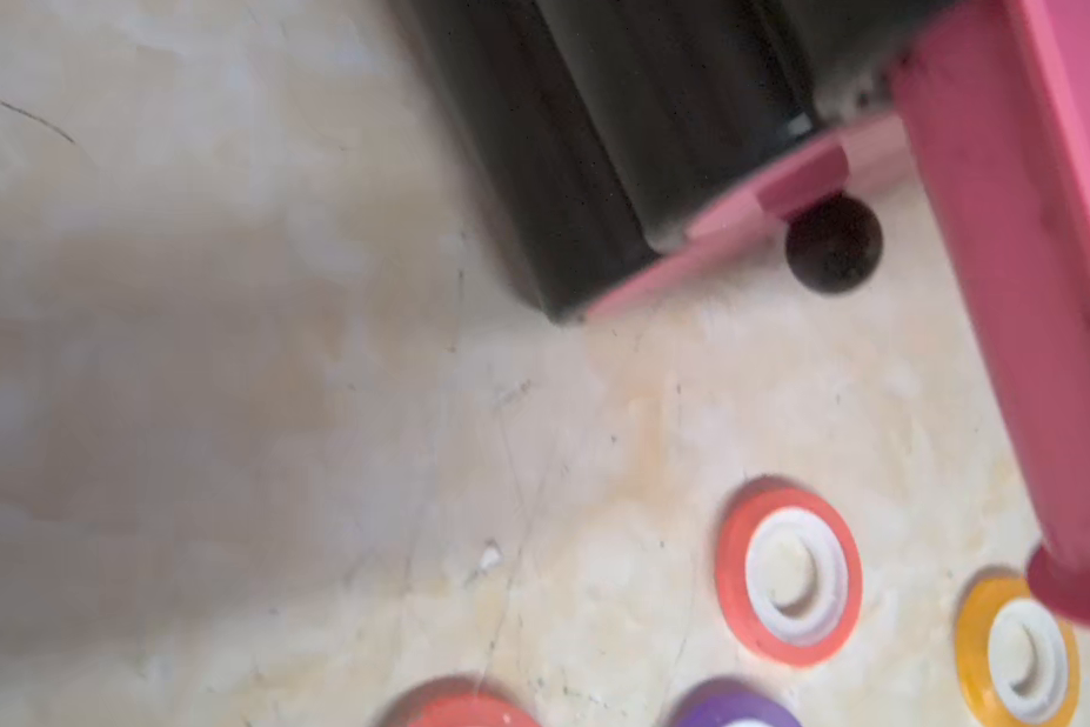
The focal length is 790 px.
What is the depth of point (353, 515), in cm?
20.7
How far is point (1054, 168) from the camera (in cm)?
10.7
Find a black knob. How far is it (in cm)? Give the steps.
Position in the image: (835, 241)
Endpoints: (790, 269), (878, 224)
Span in the image = √((878 - 790)² + (269 - 224)²) = 99 px
Actual span ≈ 2.9 cm
Depth = focal length × actual span / span in the image = 790 × 2.9 / 99 = 23.1 cm
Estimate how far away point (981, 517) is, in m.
0.30
